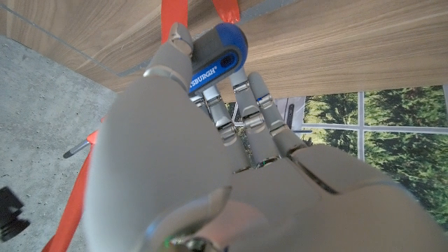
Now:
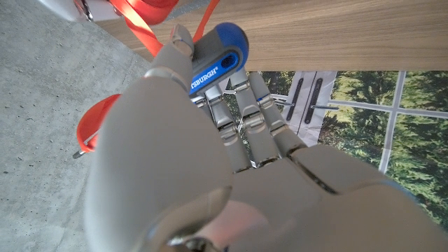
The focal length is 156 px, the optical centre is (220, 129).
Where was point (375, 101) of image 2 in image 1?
[343, 122]
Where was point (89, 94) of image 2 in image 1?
[73, 141]
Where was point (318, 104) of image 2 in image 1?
[293, 129]
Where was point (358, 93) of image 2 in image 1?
[327, 115]
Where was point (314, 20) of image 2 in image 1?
[273, 58]
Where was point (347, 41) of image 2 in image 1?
[306, 72]
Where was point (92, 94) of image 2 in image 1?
[76, 141]
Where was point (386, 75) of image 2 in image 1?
[348, 96]
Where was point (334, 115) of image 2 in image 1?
[309, 138]
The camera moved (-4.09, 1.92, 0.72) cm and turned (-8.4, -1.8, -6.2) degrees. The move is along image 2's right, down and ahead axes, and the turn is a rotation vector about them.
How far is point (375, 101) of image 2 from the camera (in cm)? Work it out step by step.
Match in image 1: (343, 122)
Lens distortion: small
Corrected for the turn = (343, 122) rotated by (8.4, 1.8, 6.2) degrees = (354, 113)
Shift in x = 354 - 375 = -21 px
Pixels from centre = 354 - 220 = 134 px
Depth = (focal length × move right - pixels from centre × move ahead) / shift = (156 × (-4.09) - 134 × 0.72) / (-21) = (-638.04 - 96.48) / (-21) = -734.52 / (-21) = 35.0 cm
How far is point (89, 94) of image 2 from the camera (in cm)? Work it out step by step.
Match in image 1: (73, 141)
Lens distortion: small
Corrected for the turn = (73, 141) rotated by (8.4, 1.8, 6.2) degrees = (82, 103)
Shift in y = 103 - 94 = 9 px, too small to triangulate
Depth ≈ 66.7 cm
